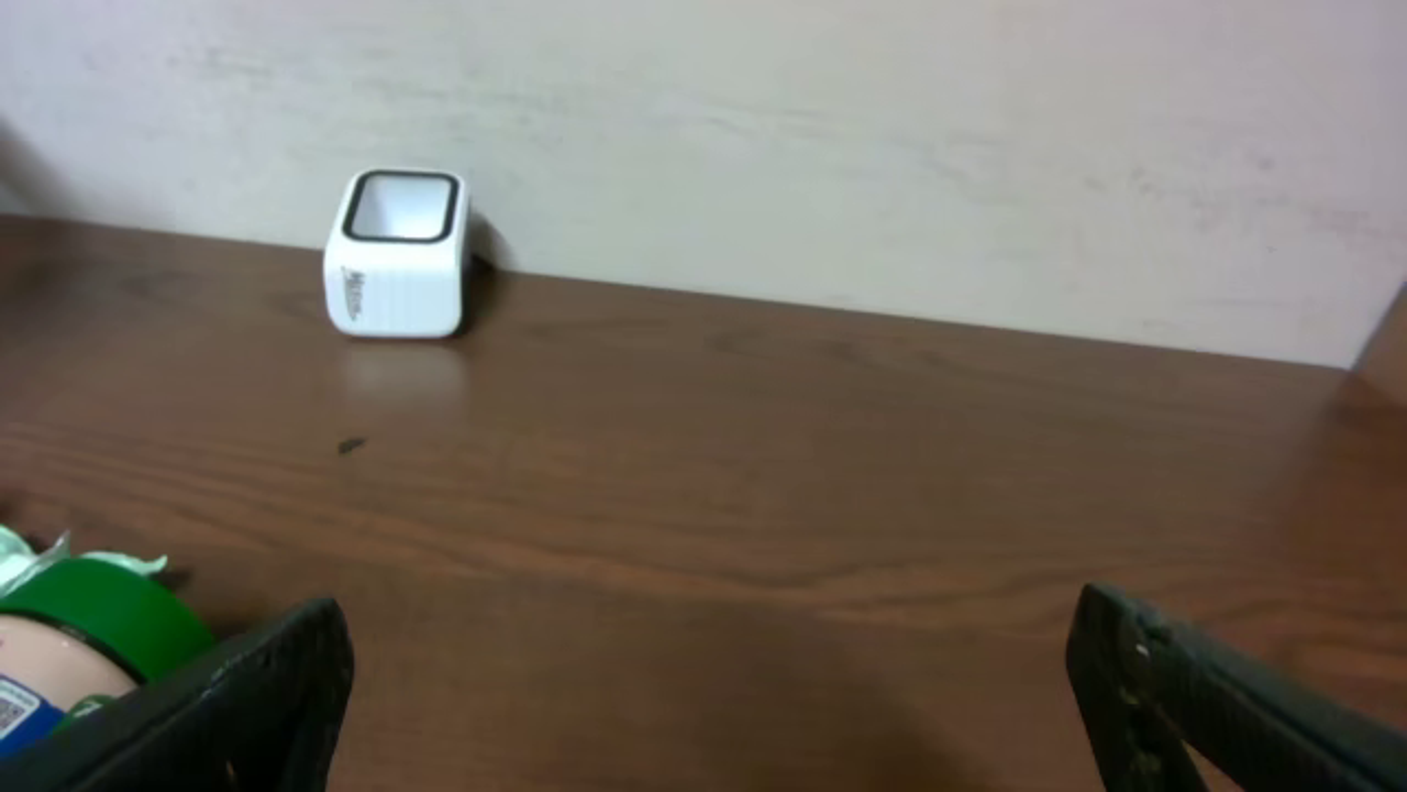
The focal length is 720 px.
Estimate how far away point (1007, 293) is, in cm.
59.8
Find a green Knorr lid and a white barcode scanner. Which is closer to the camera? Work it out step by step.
Green Knorr lid: pixel (84, 595), depth ≈ 21.3 cm
White barcode scanner: pixel (392, 256), depth ≈ 46.8 cm
Comparison: 21.3 < 46.8
Closer: green Knorr lid
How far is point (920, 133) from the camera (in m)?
0.54
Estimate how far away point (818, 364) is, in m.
0.52
